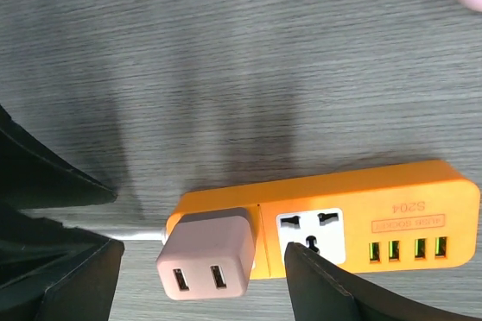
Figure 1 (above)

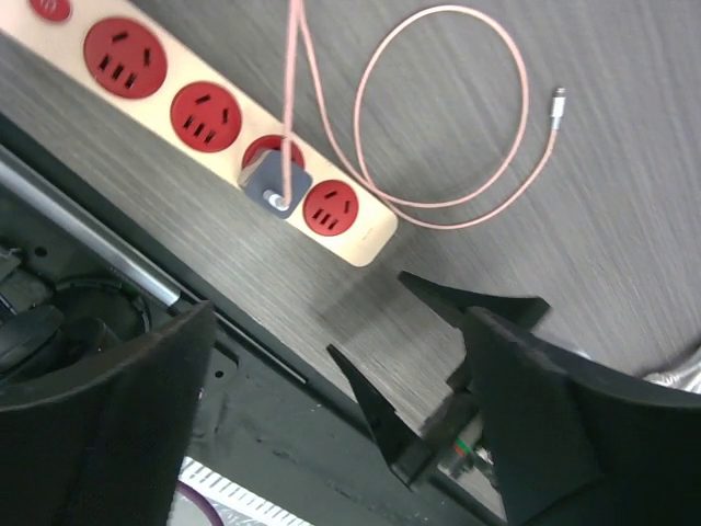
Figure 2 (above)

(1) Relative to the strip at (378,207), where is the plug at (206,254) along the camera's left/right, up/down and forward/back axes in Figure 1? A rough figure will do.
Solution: 86 millimeters to the left, then 20 millimeters down, then 21 millimeters back
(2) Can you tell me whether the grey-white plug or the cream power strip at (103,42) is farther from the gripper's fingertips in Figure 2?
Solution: The grey-white plug
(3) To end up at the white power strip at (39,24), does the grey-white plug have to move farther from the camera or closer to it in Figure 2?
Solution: Closer
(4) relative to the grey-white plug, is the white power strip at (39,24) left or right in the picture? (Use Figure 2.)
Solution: Left
